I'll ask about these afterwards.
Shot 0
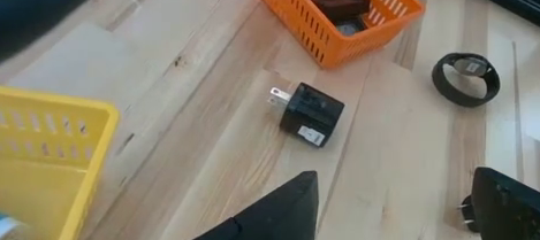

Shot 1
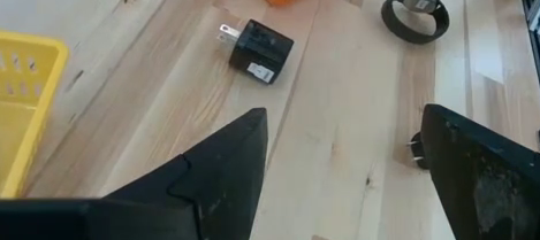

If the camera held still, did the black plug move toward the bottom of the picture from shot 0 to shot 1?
No
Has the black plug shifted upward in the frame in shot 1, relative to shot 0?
Yes
